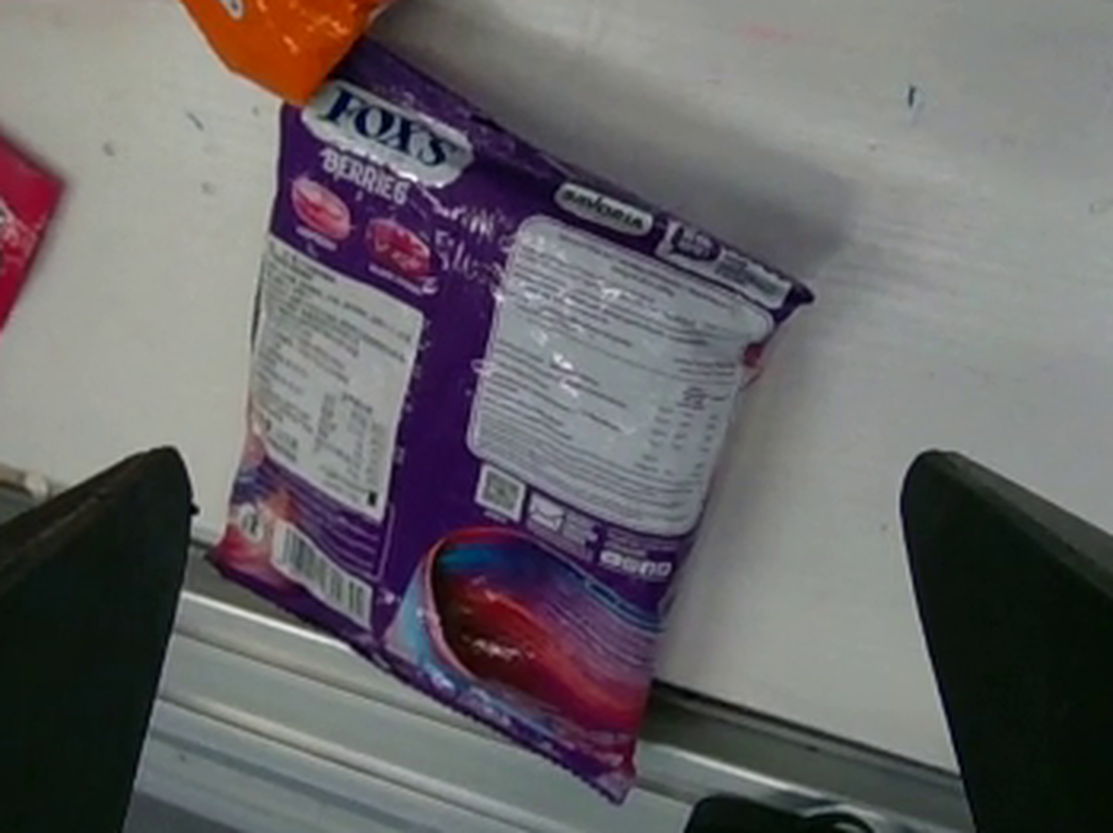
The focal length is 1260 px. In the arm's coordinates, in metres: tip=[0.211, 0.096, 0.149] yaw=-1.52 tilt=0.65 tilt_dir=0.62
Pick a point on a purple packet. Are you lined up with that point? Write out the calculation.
Purple packet: at (507, 357)
Where the gripper would land, going straight down: (800, 205)
Gap right in the picture: about -0.057 m
Gap up in the picture: about -0.033 m
Picture right, in the arm's axes = (cos(yaw), sin(yaw)) = (cos(-1.52), sin(-1.52)) = (0.051, -0.999)
Picture up, in the arm's axes = (-sin(yaw), cos(yaw)) = (0.999, 0.051)
Move = gap right * picture right + gap up * picture up = -0.057 * (0.051, -0.999) + (-0.033) * (0.999, 0.051) = (-0.036, 0.055) m
New position = tip + move = (0.211, 0.096) + (-0.036, 0.055) = (0.175, 0.151) m
Distance to move = sqrt((-0.036)^2 + 0.055^2) = 0.066 m
Lined up (within 0.02 m)? 0.066 >= 0.02, so no
